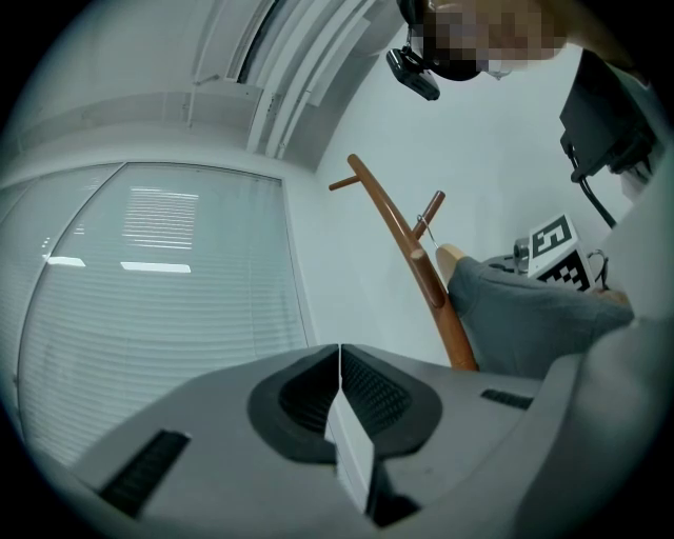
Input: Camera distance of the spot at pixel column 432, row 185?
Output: 17.2 inches
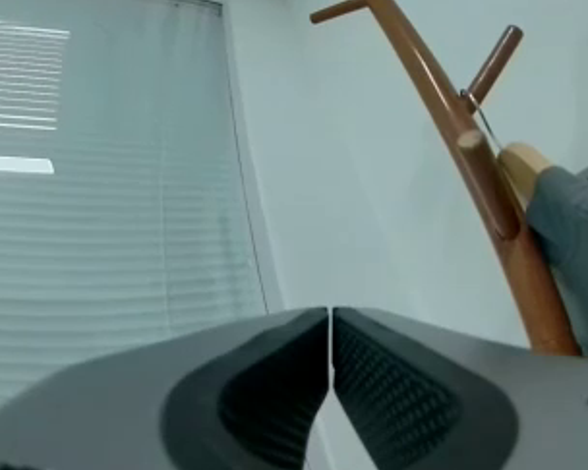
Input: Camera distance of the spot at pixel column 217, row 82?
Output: 25.5 inches
